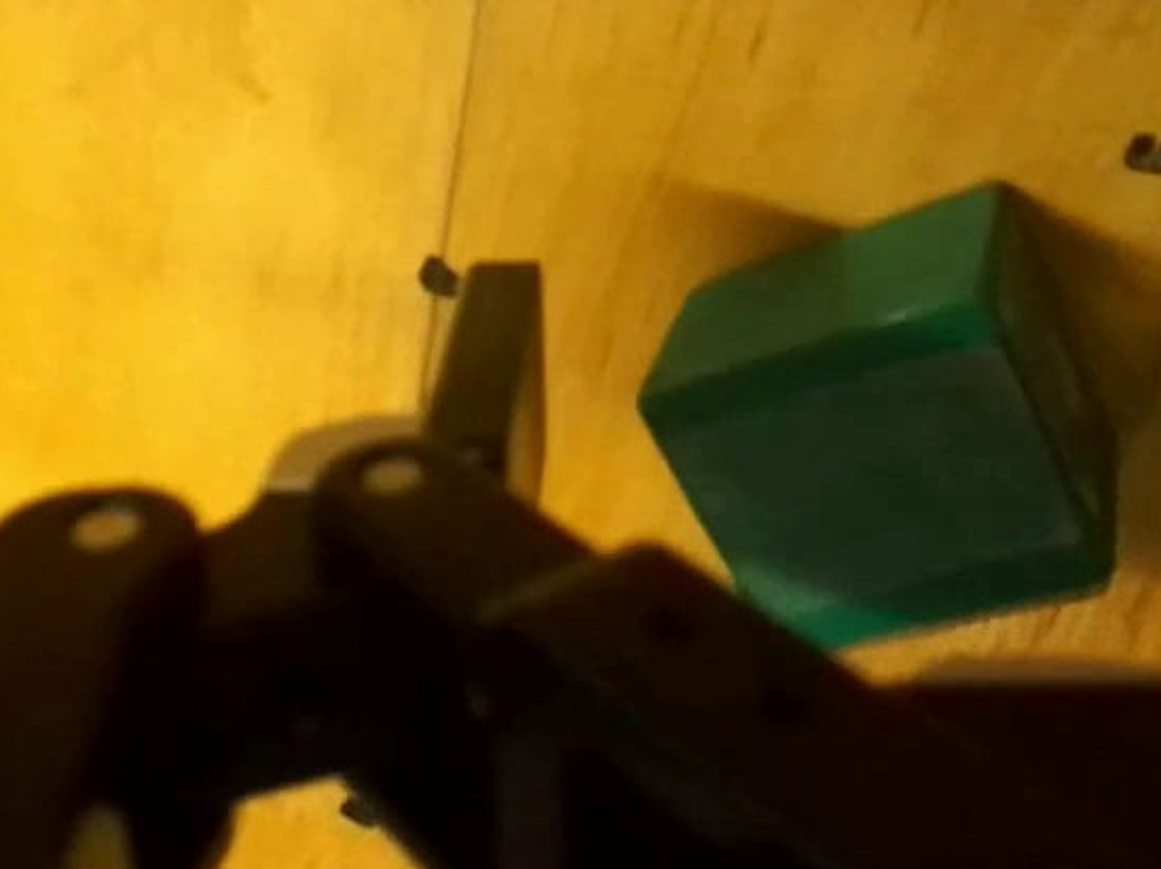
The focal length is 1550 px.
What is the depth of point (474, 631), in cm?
9.5
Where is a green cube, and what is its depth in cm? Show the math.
Position in the image: (878, 417)
Endpoints: (693, 505), (1081, 372)
Span in pixels = √((1081 − 693)² + (505 − 372)²) = 410 px
True span ≈ 4.4 cm
Distance from the camera = focal length × true span / span in pixels = 1550 × 4.4 / 410 = 16.6 cm
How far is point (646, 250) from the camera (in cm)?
19.1
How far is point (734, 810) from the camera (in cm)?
7.8
